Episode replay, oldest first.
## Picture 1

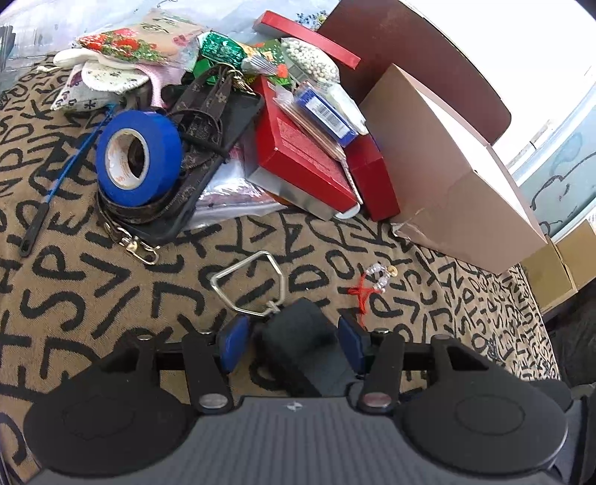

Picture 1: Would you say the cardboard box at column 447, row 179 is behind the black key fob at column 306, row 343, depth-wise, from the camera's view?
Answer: yes
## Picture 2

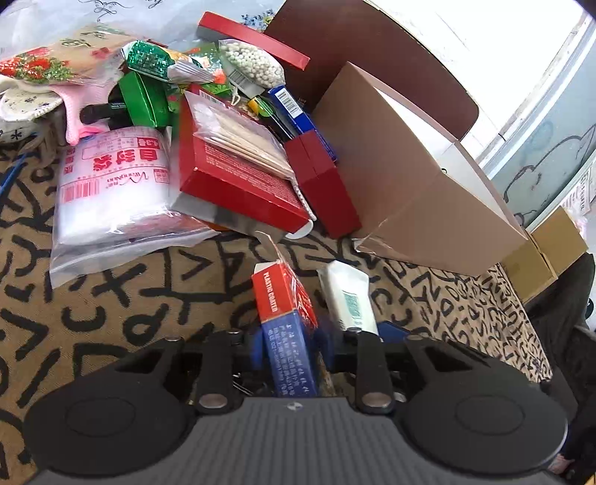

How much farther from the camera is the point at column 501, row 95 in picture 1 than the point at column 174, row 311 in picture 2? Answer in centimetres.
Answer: 29.6
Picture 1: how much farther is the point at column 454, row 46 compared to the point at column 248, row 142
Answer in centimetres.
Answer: 11.9
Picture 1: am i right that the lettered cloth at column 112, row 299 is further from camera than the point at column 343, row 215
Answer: no
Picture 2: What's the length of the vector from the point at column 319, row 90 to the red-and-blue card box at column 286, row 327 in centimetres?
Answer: 40.8
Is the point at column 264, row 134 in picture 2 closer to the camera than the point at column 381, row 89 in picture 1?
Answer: yes
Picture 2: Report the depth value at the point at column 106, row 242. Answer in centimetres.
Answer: 13.6
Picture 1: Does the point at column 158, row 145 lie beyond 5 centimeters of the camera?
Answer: yes
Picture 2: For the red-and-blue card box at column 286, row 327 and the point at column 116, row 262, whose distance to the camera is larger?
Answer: point at column 116, row 262
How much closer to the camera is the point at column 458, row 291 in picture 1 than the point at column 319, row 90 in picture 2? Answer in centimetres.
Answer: 8.8
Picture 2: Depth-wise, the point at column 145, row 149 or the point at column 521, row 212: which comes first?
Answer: point at column 145, row 149
